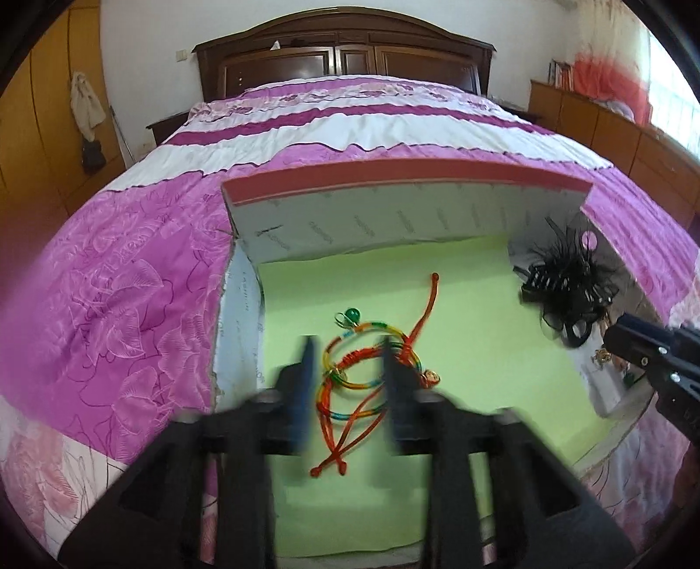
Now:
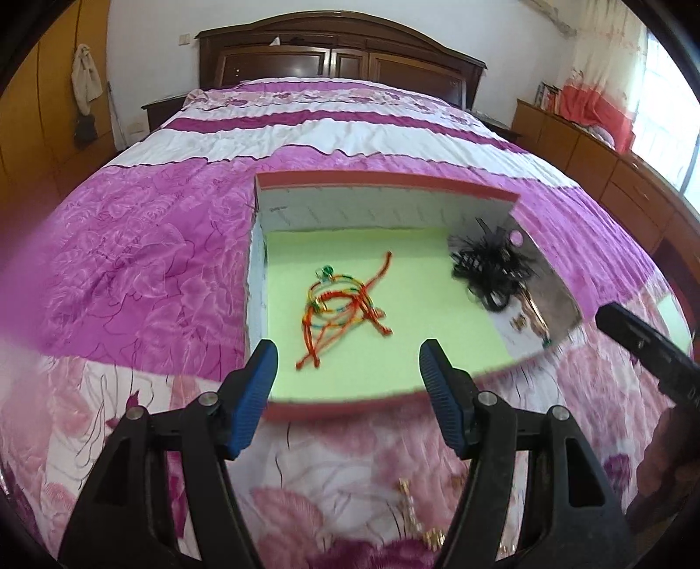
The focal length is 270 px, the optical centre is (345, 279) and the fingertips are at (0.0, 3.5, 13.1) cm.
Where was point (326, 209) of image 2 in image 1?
[339, 223]
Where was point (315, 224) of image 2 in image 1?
[327, 246]
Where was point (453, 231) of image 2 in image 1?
[514, 236]
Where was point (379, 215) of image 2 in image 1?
[417, 224]
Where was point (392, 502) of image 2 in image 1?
out of view
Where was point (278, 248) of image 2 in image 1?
[277, 286]
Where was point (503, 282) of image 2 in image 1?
[586, 306]
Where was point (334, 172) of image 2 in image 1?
[344, 166]
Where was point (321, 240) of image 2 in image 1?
[338, 268]
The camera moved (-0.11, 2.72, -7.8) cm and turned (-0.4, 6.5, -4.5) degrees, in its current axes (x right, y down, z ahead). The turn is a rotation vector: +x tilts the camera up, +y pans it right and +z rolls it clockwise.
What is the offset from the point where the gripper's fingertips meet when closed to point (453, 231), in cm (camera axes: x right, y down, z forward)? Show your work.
Match in image 1: (514, 236)
Lens distortion: too large to triangulate
Estimated depth: about 27.6 cm
Right of the camera: about 11.8 cm
Down from the camera: about -5.2 cm
Offset = (right, down, depth) - fingertips = (11.8, -5.2, 27.6) - (0.0, 3.5, 13.1) = (11.8, -8.7, 14.5) cm
Is that point where the fingertips would close? no
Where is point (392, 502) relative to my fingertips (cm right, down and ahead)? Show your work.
Match in image 1: out of view, so can't triangulate
Estimated depth: about 11.8 cm
Right of the camera: about 2.8 cm
Down from the camera: about 13.4 cm
Offset = (right, down, depth) - fingertips = (2.8, 13.4, 11.8) - (0.0, 3.5, 13.1) = (2.8, 9.9, -1.3) cm
Is that point where the fingertips would close? no
